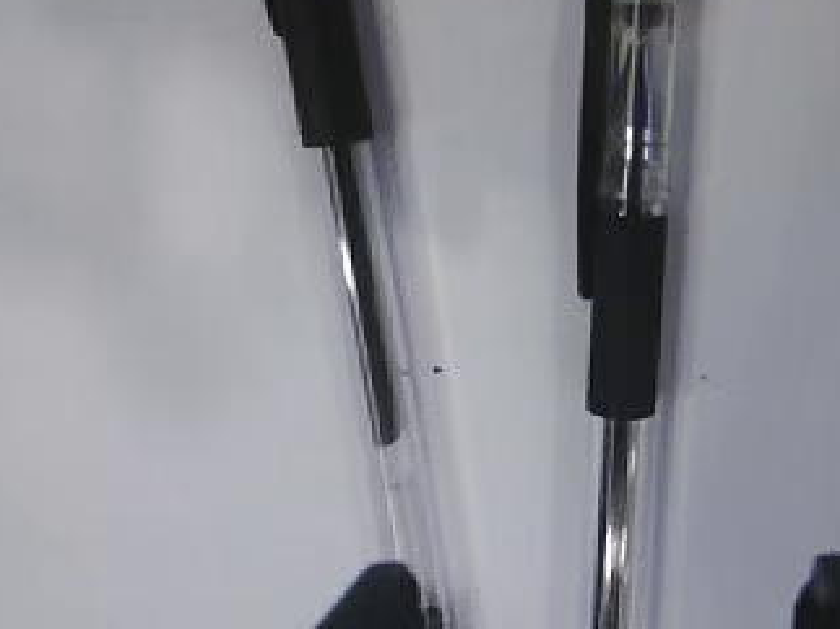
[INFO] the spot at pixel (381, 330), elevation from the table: 0.0 inches.
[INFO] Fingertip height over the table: 2.9 inches.
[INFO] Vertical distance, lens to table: 7.3 inches.
